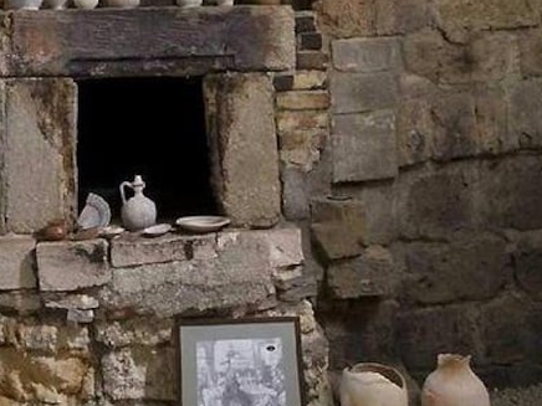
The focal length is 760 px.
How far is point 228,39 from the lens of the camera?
2400mm

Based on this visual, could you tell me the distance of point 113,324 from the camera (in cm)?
233

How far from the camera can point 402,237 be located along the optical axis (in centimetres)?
267

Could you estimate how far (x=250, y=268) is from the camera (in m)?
2.36

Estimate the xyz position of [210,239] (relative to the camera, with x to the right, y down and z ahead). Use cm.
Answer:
(-19, 11, 234)

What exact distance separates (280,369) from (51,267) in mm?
760

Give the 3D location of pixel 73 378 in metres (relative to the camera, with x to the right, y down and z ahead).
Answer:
(-0.62, 0.55, 2.34)

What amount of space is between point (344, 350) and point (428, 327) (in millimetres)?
299

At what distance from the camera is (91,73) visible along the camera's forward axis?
92.5 inches

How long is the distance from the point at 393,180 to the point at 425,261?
0.30 m

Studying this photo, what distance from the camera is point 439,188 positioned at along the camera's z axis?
267cm

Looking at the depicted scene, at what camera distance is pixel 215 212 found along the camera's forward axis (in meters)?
2.64

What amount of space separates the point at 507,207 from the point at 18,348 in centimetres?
170

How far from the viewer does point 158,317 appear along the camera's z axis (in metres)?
2.32

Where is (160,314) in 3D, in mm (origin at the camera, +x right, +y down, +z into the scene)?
(-339, 343, 2320)

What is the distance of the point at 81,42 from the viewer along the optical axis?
2326 mm

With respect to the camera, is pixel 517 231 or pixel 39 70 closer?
pixel 39 70

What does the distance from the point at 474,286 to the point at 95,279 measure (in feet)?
4.27

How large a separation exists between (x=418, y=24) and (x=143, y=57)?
96cm

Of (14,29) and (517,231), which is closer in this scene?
(14,29)
